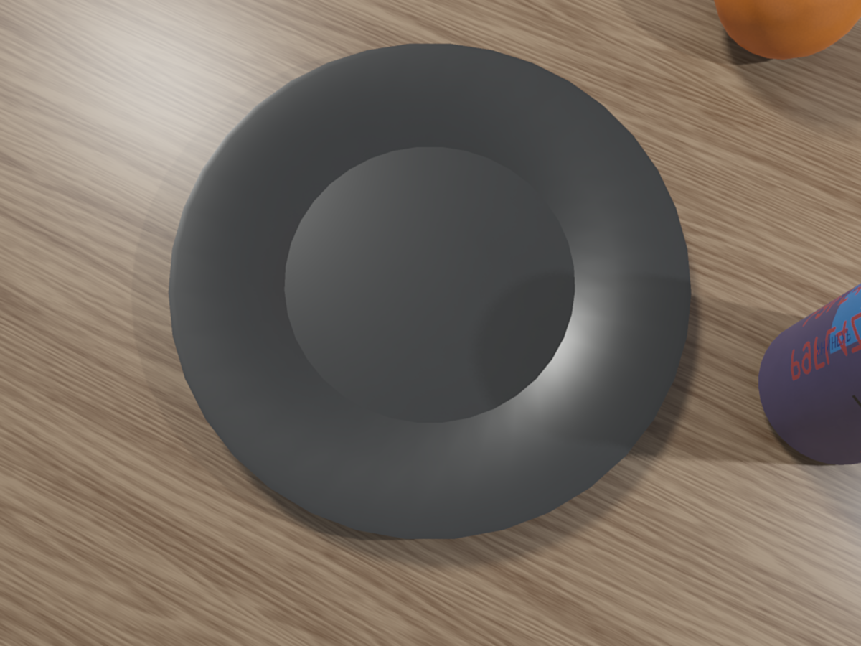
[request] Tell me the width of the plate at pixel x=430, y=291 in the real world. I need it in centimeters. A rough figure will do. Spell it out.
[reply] Twenty-three centimetres
